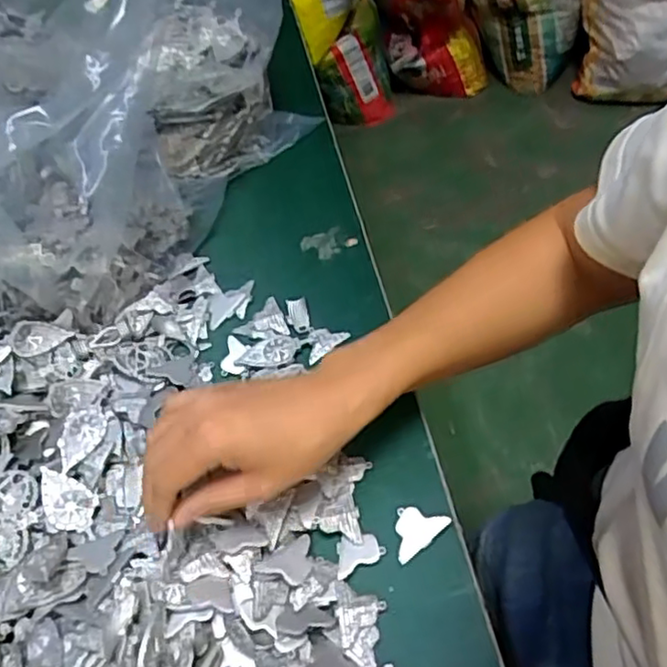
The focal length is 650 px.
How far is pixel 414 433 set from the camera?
0.425 meters

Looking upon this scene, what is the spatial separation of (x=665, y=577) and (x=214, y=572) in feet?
0.758

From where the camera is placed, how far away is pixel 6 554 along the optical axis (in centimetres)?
40.1

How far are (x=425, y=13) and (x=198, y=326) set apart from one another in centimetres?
145.4

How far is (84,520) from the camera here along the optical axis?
40.8 cm

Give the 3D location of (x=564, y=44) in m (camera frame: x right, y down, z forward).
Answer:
(0.633, -0.792, 1.729)

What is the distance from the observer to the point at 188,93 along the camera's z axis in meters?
0.528

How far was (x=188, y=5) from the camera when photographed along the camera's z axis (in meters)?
0.584

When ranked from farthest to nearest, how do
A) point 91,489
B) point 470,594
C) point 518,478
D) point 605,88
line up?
point 605,88, point 518,478, point 91,489, point 470,594

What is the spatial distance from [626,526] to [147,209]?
0.419 metres

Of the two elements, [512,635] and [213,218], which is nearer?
[512,635]

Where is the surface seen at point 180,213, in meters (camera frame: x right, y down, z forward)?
(-0.130, -0.102, 0.552)

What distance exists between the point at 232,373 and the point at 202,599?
15.8 cm

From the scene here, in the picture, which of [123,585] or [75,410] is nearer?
[123,585]

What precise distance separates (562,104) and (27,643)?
180.8 cm

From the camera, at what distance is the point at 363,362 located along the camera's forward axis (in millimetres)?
369

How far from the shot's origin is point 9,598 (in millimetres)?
384

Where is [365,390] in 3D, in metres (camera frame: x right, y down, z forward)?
(0.018, 0.031, 0.363)

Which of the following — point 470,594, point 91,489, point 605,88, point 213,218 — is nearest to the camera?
point 470,594

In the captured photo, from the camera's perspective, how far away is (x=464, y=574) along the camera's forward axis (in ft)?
1.221

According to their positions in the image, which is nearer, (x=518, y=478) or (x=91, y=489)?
(x=91, y=489)

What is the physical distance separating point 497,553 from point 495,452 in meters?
0.669

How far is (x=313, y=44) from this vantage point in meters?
1.653
